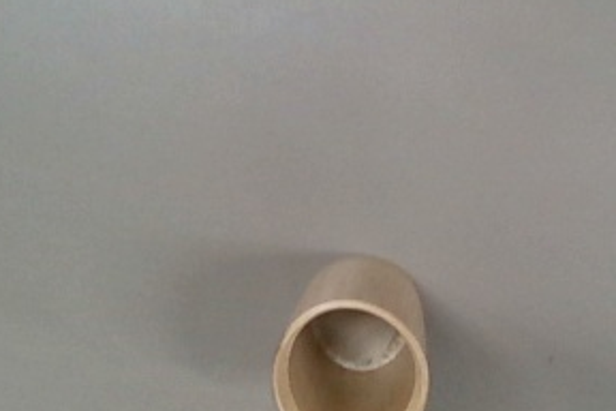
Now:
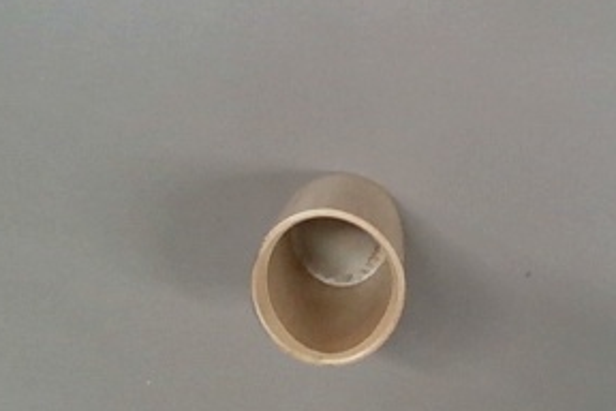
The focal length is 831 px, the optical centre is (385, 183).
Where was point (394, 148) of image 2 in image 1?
[416, 231]
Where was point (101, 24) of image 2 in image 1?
[125, 105]
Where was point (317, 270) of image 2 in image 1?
[337, 354]
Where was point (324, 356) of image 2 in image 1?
out of view
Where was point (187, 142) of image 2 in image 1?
[207, 223]
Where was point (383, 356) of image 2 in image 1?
out of view
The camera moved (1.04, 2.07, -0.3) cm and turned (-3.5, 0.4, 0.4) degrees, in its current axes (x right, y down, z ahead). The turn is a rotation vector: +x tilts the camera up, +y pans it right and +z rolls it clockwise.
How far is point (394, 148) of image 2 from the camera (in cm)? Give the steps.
In image 1: (416, 231)
Lens distortion: small
With the camera's turn undone = (416, 231) rotated by (3.5, -0.4, -0.4) degrees = (410, 180)
Parallax in y = 180 − 148 = 32 px
Pixels from centre = 180 − 183 = -3 px
Depth = (focal length × move down − pixels from centre × move ahead) / parallax = (831 × 2.07 − (-3) × (-0.3)) / 32 = (1720.17 − 0.9) / 32 = 1719.27 / 32 = 53.7 cm
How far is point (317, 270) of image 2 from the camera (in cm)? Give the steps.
In image 1: (337, 354)
Lens distortion: small
With the camera's turn undone = (337, 354) rotated by (3.5, -0.4, -0.4) degrees = (333, 302)
Parallax in y = 302 − 270 = 32 px
Pixels from centre = 302 − 183 = 119 px
Depth = (focal length × move down − pixels from centre × move ahead) / parallax = (831 × 2.07 − 119 × (-0.3)) / 32 = (1720.17 − (-35.7)) / 32 = 1755.87 / 32 = 54.9 cm
